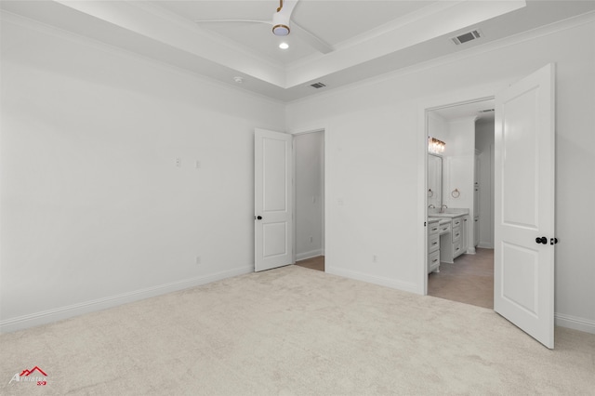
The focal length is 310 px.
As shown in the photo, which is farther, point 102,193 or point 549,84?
point 102,193

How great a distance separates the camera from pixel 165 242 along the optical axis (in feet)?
13.1

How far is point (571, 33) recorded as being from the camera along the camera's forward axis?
116 inches

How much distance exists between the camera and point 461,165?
6848 millimetres

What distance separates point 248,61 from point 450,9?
98.1 inches

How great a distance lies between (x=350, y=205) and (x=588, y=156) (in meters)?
2.66

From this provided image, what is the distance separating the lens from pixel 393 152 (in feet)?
13.8

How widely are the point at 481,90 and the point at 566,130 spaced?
91 centimetres

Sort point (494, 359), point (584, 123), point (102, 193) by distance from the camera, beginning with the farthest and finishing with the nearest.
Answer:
point (102, 193), point (584, 123), point (494, 359)

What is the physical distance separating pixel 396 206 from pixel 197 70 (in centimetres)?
323

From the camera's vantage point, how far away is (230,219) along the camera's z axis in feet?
15.5

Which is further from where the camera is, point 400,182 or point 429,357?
point 400,182

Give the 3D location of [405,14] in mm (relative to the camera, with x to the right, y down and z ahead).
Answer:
(1175, -1991, 3367)

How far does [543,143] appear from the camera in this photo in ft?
8.45

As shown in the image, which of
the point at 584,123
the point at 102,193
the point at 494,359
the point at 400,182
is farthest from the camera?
the point at 400,182

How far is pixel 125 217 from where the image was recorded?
3.62 metres

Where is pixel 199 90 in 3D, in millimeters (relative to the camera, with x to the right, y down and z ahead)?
(-1367, -1497, 4328)

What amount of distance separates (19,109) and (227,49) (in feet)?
7.51

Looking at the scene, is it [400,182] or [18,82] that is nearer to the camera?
[18,82]

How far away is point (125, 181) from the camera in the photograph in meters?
3.62

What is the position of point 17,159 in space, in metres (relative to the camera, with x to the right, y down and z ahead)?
(-2.63, -0.36, 2.92)

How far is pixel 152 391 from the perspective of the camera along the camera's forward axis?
1.99m

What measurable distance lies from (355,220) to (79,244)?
3.44m
